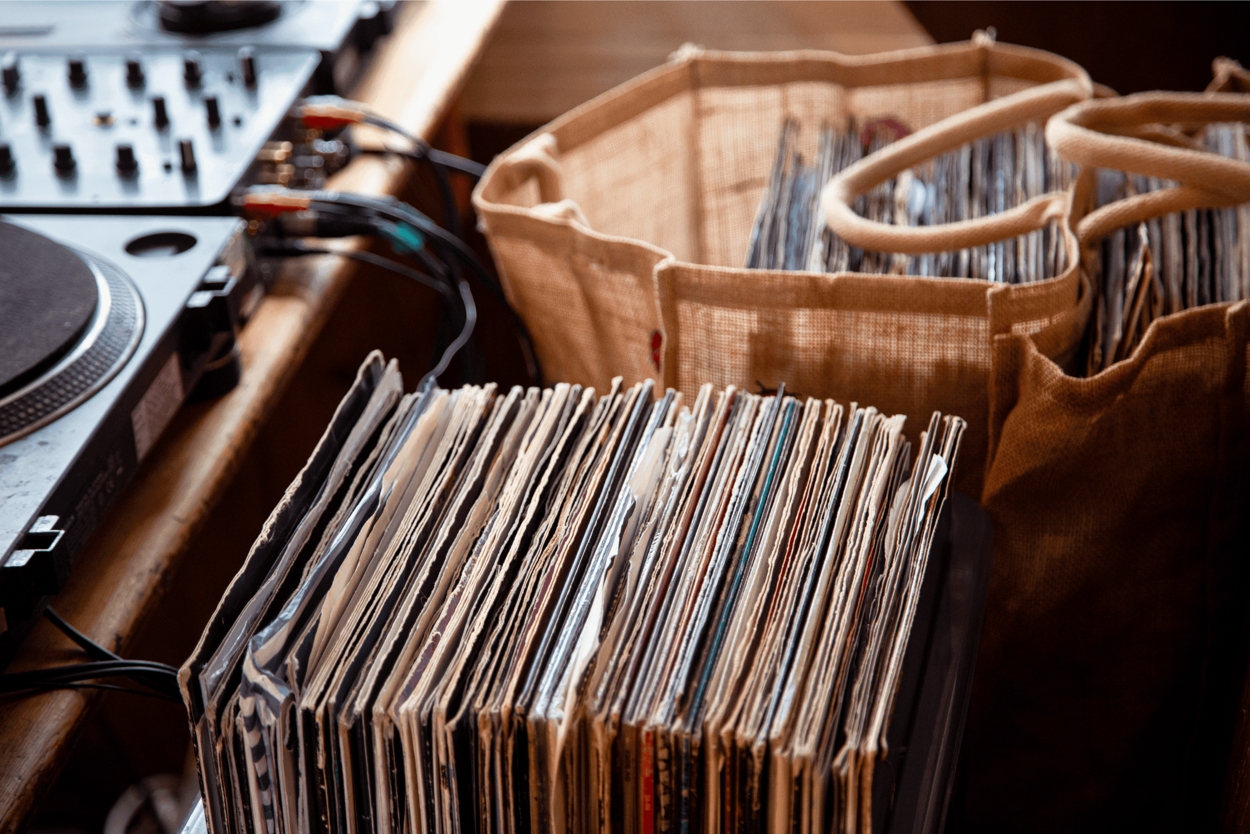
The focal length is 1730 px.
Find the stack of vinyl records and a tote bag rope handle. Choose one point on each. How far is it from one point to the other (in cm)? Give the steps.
Stack of vinyl records: pixel (913, 204), depth ≈ 124.0 cm
Tote bag rope handle: pixel (937, 147), depth ≈ 119.4 cm
Offset across the image ≈ 3.5 cm
Depth offset = 124.0 − 119.4 = 4.6 cm
Distance = √(offset across the image² + depth offset²) = √(3.5² + 4.6²) = 5.8 cm
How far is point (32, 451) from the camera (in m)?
0.965
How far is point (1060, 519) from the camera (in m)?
1.120
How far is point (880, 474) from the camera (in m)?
0.927
